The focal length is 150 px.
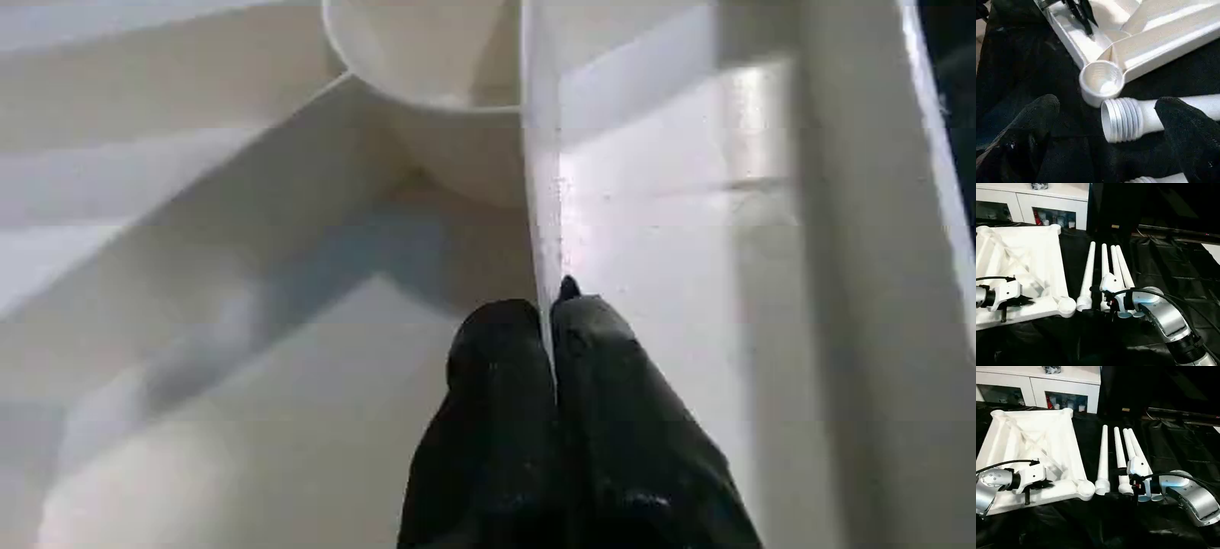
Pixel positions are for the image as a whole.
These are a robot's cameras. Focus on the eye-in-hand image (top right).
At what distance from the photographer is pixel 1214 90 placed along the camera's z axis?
9.66 inches

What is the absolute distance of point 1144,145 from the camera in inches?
7.71

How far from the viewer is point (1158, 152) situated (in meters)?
0.193

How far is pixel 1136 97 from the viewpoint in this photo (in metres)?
0.228

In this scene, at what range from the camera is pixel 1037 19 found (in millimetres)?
301

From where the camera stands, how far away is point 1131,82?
9.61 inches

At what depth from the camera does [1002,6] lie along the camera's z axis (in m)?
0.304

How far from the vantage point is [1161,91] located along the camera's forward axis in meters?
0.236
